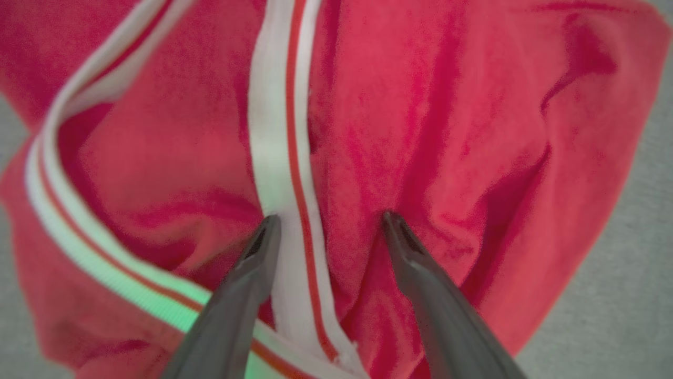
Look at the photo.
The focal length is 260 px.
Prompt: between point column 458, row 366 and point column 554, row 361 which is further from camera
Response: As for point column 458, row 366 and point column 554, row 361, the farther away is point column 554, row 361.

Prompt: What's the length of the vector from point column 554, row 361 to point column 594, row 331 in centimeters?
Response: The distance from point column 554, row 361 to point column 594, row 331 is 2.8 centimetres.

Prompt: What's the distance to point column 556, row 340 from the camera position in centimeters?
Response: Along the camera's viewing axis, point column 556, row 340 is 12.9 centimetres out.

